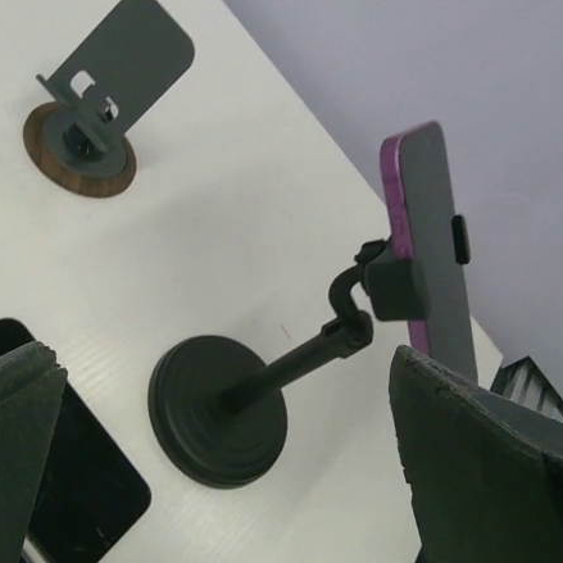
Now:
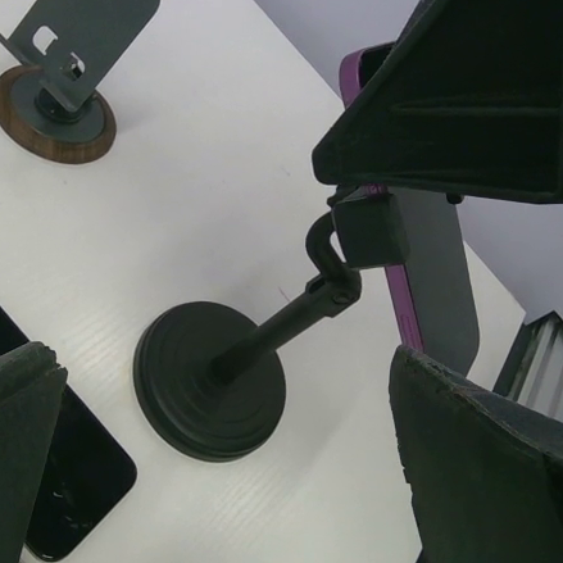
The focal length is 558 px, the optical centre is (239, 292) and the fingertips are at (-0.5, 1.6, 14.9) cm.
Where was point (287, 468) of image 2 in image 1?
[287, 496]
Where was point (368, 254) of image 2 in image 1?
[394, 309]
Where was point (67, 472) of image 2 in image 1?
[87, 496]
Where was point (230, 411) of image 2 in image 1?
[236, 441]
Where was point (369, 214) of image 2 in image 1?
[397, 273]
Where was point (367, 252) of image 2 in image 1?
[393, 306]
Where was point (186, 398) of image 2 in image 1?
[198, 426]
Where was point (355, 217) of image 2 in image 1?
[385, 275]
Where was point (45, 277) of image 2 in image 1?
[69, 306]
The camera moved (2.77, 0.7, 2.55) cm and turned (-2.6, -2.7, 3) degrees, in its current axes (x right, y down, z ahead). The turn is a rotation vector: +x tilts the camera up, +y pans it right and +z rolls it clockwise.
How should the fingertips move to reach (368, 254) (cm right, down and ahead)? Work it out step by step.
Same point in image 1: (394, 309)
Lens distortion: small
Without the rotation = (394, 309) rotated by (2.6, 2.7, -3) degrees = (423, 275)
Disparity in x = 423 - 368 = 55 px
Pixels from centre = 423 - 239 = 184 px
Depth = (focal length * move right - pixels from centre * move ahead) / disparity = (558 * 2.77 - 184 * 2.55) / 55 = (1545.66 - 469.2) / 55 = 1076.46 / 55 = 19.6 cm
Right of the camera = (x - centre x) * depth / focal length = (368 - 239) * 19.6 / 558 = 4.5 cm
Down from the camera = (y - centre y) * depth / focal length = (254 - 292) * 19.6 / 558 = -1.3 cm
Offset = (right, down, depth) - fingertips = (4.5, -1.3, 19.6) - (-0.5, 1.6, 14.9) = (5.0, -2.9, 4.7) cm
Between the fingers? no
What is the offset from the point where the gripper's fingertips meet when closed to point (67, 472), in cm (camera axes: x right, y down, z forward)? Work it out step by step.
Same point in image 1: (87, 496)
Lens distortion: small
Without the rotation = (87, 496) rotated by (2.6, 2.7, -3) degrees = (127, 472)
Disparity in x = 127 - 67 = 60 px
Pixels from centre = 127 - 239 = -112 px
Depth = (focal length * move right - pixels from centre * move ahead) / disparity = (558 * 2.77 - (-112) * 2.55) / 60 = (1545.66 - (-285.6)) / 60 = 1831.26 / 60 = 30.5 cm
Right of the camera = (x - centre x) * depth / focal length = (67 - 239) * 30.5 / 558 = -9.4 cm
Down from the camera = (y - centre y) * depth / focal length = (472 - 292) * 30.5 / 558 = 9.8 cm
Offset = (right, down, depth) - fingertips = (-9.4, 9.8, 30.5) - (-0.5, 1.6, 14.9) = (-8.9, 8.2, 15.6) cm
Between the fingers? no
